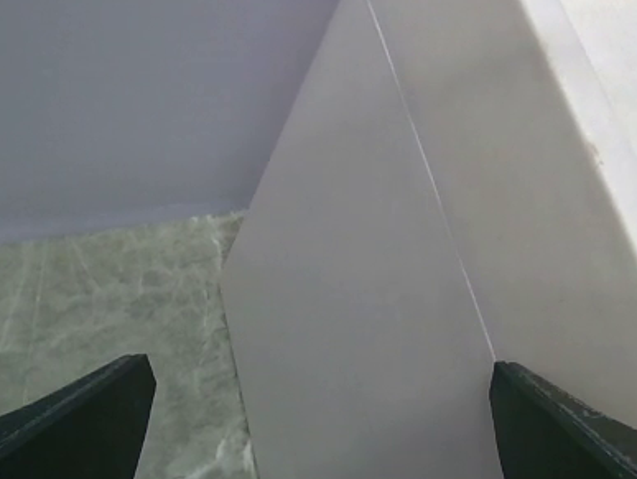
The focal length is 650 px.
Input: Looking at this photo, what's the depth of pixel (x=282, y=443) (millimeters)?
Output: Its depth is about 310 millimeters.
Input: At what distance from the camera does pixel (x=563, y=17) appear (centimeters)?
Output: The depth is 14.9 centimeters.
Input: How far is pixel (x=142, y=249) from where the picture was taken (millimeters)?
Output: It's about 398 millimeters away.
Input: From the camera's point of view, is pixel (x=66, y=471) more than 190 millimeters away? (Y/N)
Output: N
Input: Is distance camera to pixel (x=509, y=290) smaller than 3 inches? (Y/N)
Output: N
